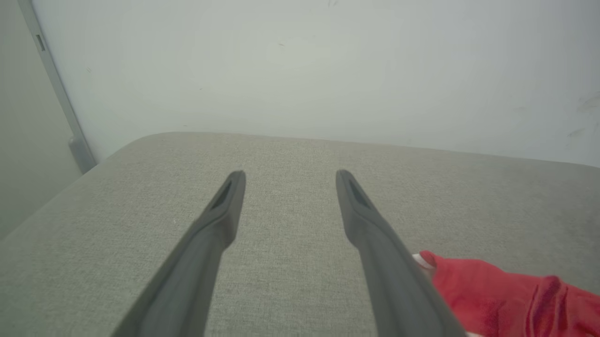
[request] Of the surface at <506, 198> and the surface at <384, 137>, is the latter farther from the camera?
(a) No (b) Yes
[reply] (b) Yes
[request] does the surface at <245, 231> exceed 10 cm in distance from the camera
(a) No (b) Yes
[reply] (b) Yes
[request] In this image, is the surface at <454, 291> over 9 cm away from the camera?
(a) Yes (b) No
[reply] (a) Yes
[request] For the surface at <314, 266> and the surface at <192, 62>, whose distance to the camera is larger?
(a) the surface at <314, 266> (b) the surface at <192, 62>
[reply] (b) the surface at <192, 62>
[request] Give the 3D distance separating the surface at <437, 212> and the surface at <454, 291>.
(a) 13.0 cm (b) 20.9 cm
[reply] (a) 13.0 cm
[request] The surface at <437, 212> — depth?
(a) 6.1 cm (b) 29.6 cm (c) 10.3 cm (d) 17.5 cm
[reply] (b) 29.6 cm
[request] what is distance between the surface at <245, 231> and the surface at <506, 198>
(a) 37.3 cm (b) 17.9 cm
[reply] (a) 37.3 cm
